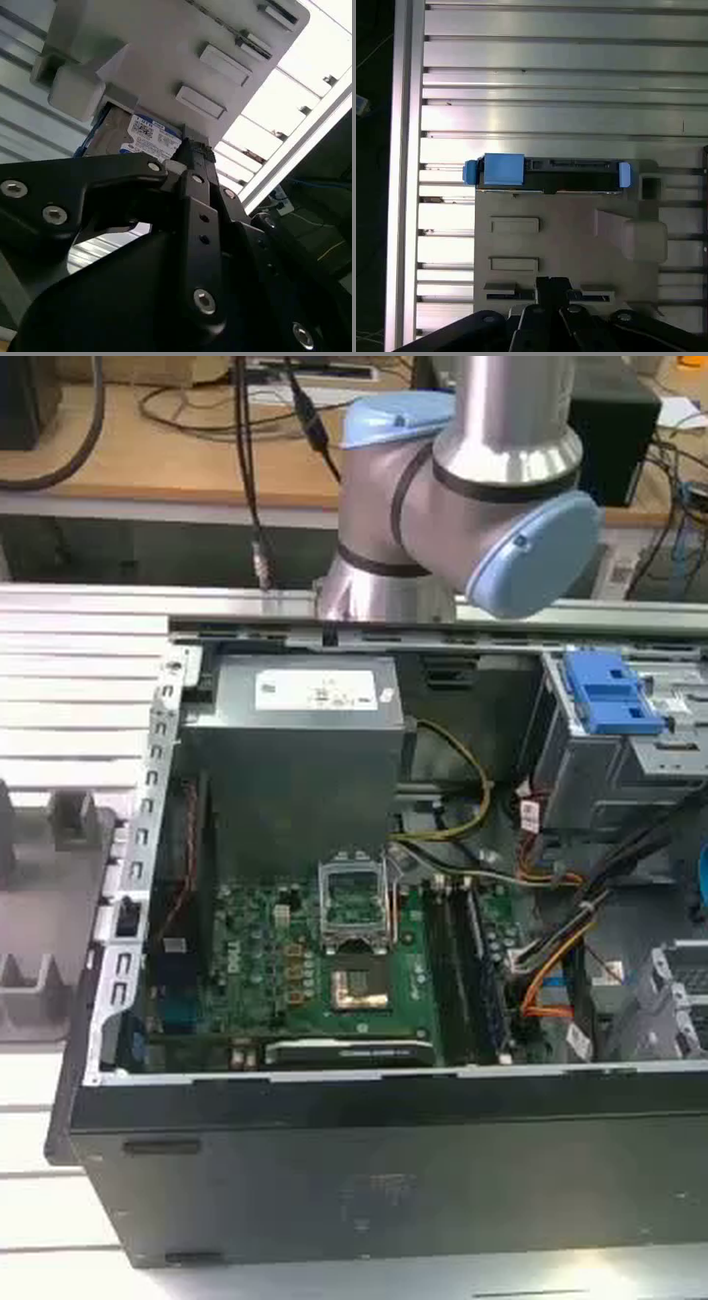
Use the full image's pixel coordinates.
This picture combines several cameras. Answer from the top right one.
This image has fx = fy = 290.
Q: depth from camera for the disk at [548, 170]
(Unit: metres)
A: 0.197
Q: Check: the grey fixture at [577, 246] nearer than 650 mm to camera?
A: Yep.
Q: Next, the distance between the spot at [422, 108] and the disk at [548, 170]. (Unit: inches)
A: 9.1
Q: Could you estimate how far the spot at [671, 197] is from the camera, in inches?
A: 13.9
